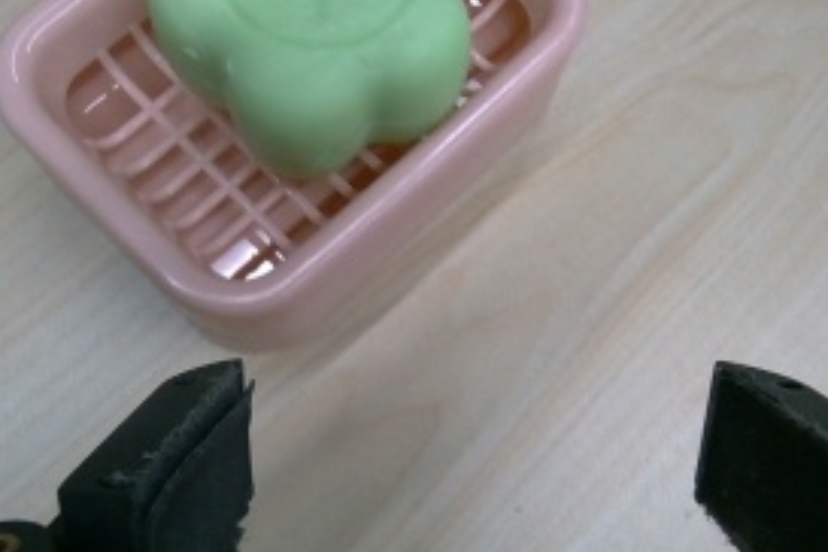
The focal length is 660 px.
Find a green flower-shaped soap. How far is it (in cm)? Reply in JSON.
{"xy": [310, 71], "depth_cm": 12.2}
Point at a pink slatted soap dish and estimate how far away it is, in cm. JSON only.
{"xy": [277, 283], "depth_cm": 13.5}
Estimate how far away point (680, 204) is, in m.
0.18
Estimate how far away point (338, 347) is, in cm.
16.6
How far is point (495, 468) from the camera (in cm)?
16.6
